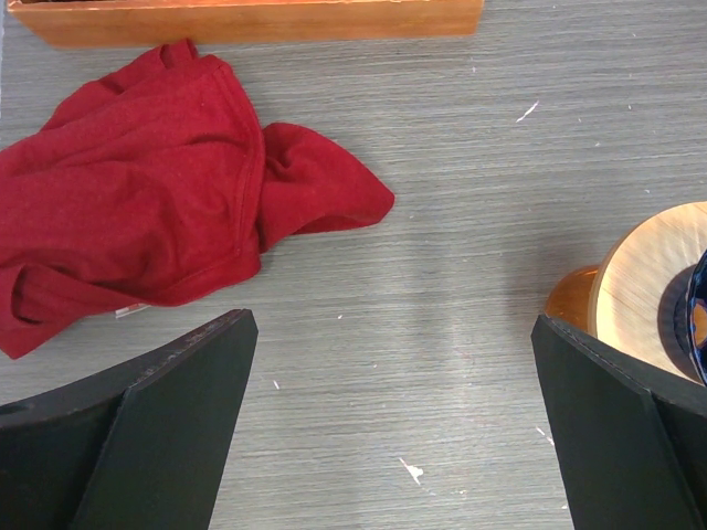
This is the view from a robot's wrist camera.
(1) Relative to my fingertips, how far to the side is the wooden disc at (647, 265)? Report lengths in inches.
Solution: 4.8 inches to the right
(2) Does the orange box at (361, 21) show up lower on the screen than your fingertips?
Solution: no
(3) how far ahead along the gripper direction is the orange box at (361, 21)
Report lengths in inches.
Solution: 11.8 inches
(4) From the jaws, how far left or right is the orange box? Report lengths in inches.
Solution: 1.0 inches to the left
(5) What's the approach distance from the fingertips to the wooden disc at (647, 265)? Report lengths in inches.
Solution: 2.5 inches
